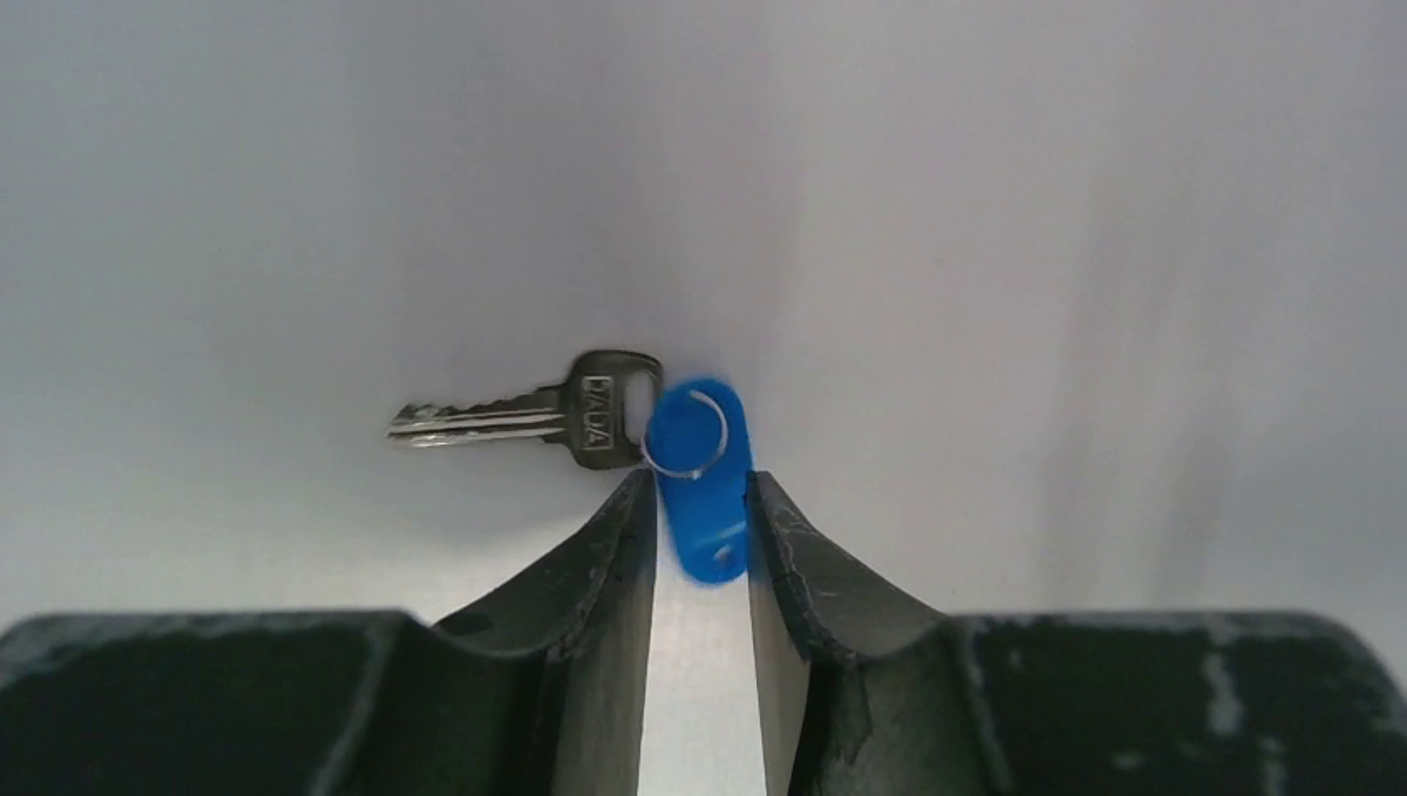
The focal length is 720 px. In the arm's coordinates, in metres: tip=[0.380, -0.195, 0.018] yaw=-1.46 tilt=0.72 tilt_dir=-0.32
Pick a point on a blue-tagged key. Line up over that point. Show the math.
Blue-tagged key: at (696, 448)
Spot straight below the gripper: (695, 483)
Error right in the image ≈ 0.000 m
Error up in the image ≈ 0.007 m
Image right, in the arm's axes = (cos(yaw), sin(yaw)) = (cos(-1.46), sin(-1.46)) = (0.111, -0.994)
Image up, in the arm's axes = (-sin(yaw), cos(yaw)) = (0.994, 0.111)
Move = error right × image right + error up × image up = 0.000 × (0.111, -0.994) + 0.007 × (0.994, 0.111) = (0.007, 0.001) m
Target = tip + move = (0.380, -0.195) + (0.007, 0.001) = (0.387, -0.194) m
Distance to move = √(0.007² + 0.001²) = 0.007 m
Lined up to begin with (within 0.02 m)? 0.007 < 0.02, so yes
